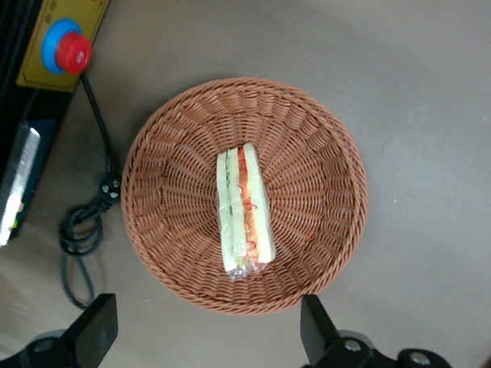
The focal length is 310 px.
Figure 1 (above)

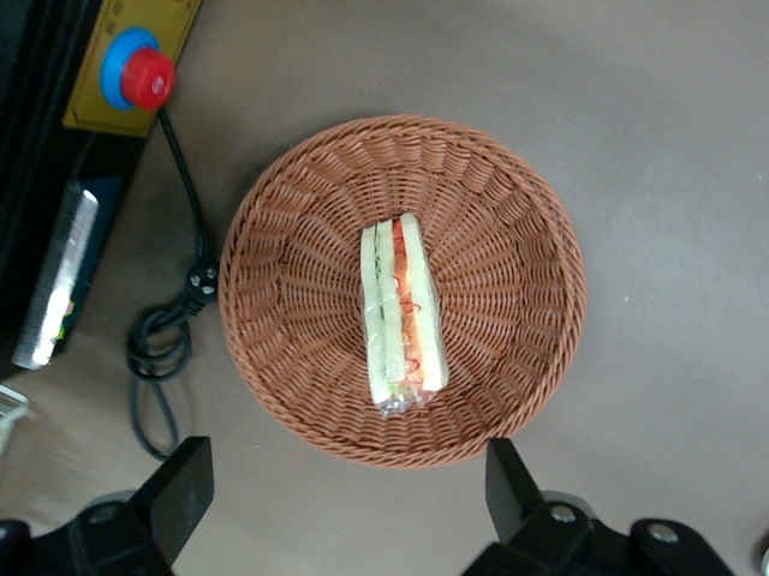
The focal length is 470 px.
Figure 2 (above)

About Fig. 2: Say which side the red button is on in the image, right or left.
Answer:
left
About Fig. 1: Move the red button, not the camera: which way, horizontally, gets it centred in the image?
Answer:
right
